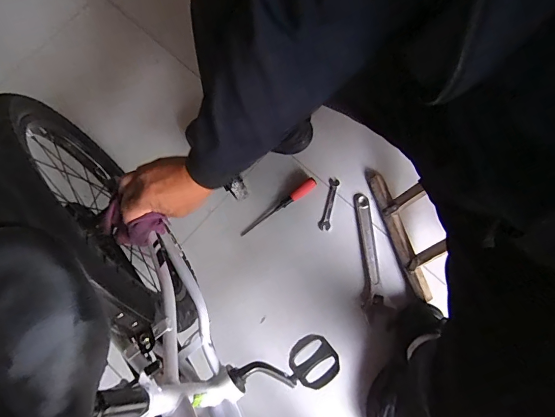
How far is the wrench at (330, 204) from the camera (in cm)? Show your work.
Edges: (334, 177), (323, 230)
Real span across the view ≈ 12.2 cm
Span in pixels = √((334 − 323)² + (230 − 177)²) = 54 px
Focal length ≈ 380 px
Distance from the camera = focal length × real span ÷ span in pixels = 380 × 12.2 ÷ 54 = 85.9 cm
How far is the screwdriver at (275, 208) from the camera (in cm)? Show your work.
Edges: (241, 236), (315, 180)
Real span across the view ≈ 20.9 cm
Span in pixels = √((315 − 241)² + (236 − 180)²) = 93 px
Distance from the camera = focal length × real span ÷ span in pixels = 380 × 20.9 ÷ 93 = 85.4 cm
